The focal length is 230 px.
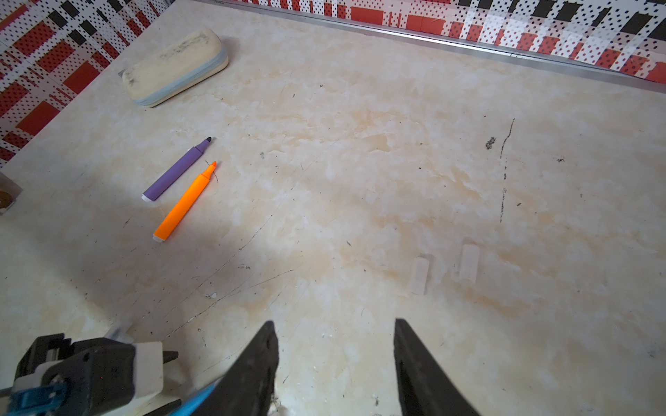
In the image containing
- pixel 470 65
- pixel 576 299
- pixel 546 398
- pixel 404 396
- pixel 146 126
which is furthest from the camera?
pixel 146 126

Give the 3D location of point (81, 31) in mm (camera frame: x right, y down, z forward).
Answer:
(-538, -342, 493)

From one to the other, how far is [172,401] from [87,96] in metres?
0.55

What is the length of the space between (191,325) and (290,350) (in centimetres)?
12.0

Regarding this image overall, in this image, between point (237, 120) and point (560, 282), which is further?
point (237, 120)

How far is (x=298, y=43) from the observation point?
434 millimetres

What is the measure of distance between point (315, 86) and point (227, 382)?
39.6cm

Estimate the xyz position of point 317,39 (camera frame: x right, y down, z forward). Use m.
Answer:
(-0.032, -0.286, 0.432)

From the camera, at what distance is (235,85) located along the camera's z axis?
413mm

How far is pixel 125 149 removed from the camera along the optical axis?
15.27 inches

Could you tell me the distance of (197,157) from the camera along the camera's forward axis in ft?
1.16

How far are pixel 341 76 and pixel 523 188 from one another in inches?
11.86

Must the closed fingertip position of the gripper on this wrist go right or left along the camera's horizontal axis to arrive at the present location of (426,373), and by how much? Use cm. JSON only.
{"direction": "right", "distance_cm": 2.6}

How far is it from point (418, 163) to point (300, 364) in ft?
0.85

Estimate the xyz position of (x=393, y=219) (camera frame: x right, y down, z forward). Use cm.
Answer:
(7.1, 1.7, 28.4)

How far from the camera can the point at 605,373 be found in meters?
0.21

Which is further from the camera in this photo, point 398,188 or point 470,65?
point 470,65

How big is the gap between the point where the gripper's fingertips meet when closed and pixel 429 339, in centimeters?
18.2

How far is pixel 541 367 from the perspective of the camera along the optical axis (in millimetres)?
213

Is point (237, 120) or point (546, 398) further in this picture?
point (237, 120)

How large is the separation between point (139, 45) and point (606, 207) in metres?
0.83

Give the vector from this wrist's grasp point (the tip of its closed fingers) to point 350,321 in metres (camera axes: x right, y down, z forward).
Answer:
(0.015, 0.065, 0.152)

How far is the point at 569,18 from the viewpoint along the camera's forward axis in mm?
339

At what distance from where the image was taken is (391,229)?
27.9 centimetres

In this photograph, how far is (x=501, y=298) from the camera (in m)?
0.24

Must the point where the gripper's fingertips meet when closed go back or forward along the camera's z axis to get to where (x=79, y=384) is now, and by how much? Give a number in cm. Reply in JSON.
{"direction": "forward", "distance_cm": 3.8}

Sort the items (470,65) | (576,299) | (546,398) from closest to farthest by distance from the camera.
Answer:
(546,398)
(576,299)
(470,65)
